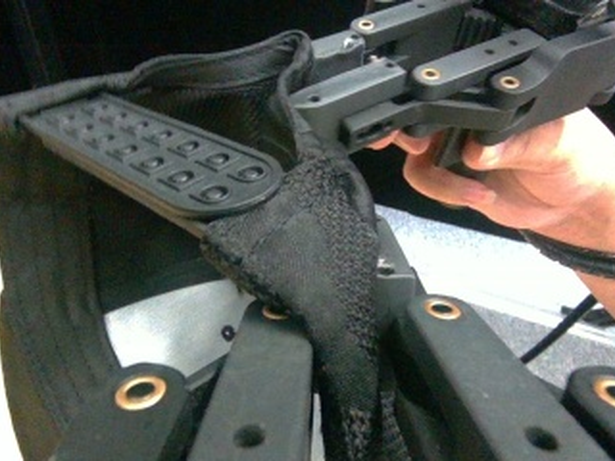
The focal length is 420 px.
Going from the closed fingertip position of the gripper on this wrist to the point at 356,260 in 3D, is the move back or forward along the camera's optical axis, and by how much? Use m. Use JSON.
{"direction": "back", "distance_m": 0.035}

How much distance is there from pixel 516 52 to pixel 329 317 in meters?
0.118

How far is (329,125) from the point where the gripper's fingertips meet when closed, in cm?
4.1

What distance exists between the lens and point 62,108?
0.096 m

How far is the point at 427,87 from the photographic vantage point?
12.9 centimetres

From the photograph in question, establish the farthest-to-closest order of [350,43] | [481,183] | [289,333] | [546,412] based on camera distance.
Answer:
[481,183], [350,43], [289,333], [546,412]

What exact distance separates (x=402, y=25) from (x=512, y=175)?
92 millimetres

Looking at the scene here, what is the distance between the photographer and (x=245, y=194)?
0.074 metres

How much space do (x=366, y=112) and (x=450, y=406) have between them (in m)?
0.094

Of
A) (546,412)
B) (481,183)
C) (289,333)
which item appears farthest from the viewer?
(481,183)

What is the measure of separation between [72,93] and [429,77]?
0.336 ft

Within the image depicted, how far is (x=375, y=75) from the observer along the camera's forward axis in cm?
12.9

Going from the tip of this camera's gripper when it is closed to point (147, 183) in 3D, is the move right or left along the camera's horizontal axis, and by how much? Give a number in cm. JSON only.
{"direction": "left", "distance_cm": 3.7}

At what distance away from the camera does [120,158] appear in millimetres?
83

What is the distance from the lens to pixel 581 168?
18.7 cm

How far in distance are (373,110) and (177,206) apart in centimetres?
7.9

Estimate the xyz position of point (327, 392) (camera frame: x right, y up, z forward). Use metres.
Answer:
(0.004, -0.029, 0.074)

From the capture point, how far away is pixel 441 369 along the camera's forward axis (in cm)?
6.1

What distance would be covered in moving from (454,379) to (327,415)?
1.07 inches

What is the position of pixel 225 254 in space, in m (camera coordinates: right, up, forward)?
(-0.014, -0.004, 0.071)

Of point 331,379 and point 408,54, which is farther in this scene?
point 408,54

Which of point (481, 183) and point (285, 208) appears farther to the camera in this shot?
point (481, 183)

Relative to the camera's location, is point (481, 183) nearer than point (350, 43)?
No

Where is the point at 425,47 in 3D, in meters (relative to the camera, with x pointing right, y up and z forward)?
(0.046, 0.071, 0.162)

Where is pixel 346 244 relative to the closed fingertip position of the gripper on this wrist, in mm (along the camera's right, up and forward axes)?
(0, 5, -35)

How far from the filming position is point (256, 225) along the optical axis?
7.4 cm

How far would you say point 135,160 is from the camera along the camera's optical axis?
83mm
